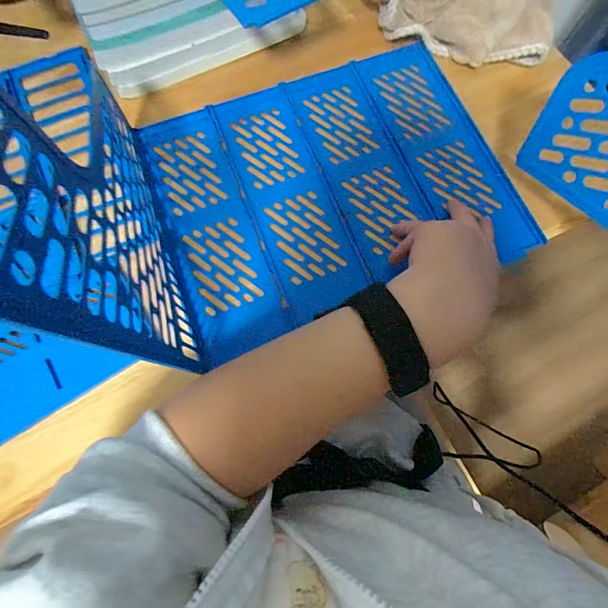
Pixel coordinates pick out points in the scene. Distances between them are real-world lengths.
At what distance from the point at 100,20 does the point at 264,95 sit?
15.3 centimetres

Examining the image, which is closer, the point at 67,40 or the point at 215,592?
the point at 215,592

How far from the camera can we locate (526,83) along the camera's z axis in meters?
0.368

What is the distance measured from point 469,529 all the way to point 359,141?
0.331 m

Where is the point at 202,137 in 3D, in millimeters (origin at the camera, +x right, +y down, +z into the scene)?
(-101, -165, 355)

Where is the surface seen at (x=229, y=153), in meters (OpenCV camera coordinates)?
(-0.074, -0.148, 0.351)

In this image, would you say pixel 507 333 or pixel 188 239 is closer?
pixel 188 239

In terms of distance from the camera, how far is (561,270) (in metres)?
0.971

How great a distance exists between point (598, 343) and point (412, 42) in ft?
3.108

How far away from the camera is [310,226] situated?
332mm

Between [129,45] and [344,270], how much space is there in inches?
11.60

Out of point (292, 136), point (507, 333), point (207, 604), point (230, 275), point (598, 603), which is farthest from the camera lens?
point (507, 333)

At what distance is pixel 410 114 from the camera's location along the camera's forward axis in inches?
14.28

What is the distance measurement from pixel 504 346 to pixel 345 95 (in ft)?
3.037

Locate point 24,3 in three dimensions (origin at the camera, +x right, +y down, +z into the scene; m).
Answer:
(-0.308, -0.332, 0.394)

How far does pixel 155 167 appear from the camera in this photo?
347 millimetres

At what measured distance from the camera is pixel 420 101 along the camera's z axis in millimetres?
367

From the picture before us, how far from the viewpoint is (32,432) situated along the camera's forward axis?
0.282 meters

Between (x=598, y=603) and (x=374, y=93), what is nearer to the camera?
(x=598, y=603)

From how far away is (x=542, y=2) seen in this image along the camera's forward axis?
0.352 meters

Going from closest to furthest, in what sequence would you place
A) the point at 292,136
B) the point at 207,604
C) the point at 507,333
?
the point at 207,604 → the point at 292,136 → the point at 507,333

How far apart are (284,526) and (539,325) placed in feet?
3.480

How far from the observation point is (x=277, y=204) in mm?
339
